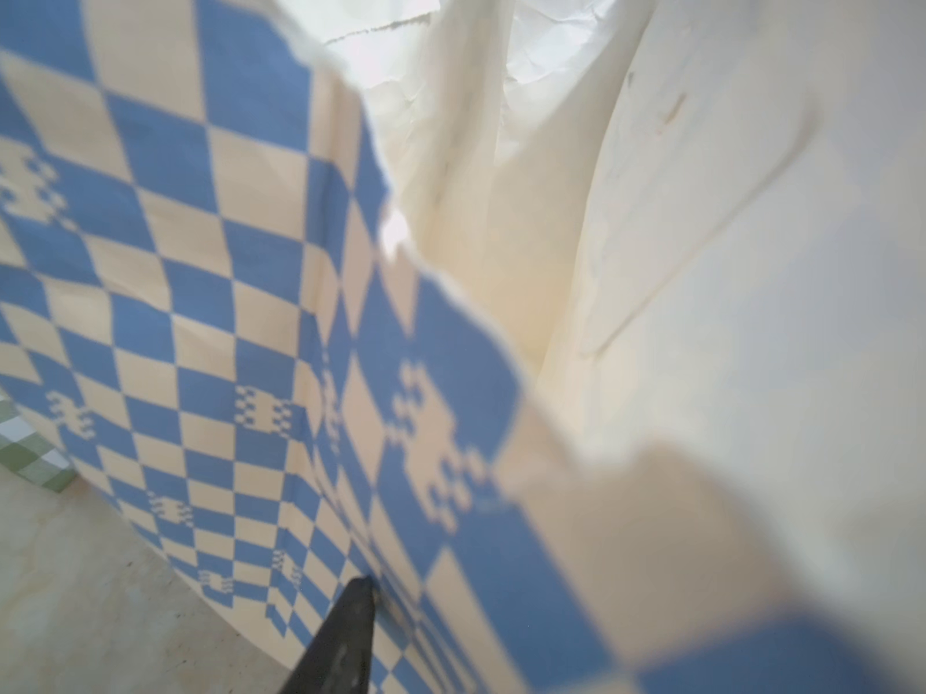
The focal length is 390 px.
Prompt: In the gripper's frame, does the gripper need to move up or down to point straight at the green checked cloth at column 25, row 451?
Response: Go down.

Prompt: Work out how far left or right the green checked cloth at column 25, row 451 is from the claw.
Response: It's 28.3 cm to the left.

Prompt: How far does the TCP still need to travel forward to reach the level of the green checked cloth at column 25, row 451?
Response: Roughly 15.5 cm.

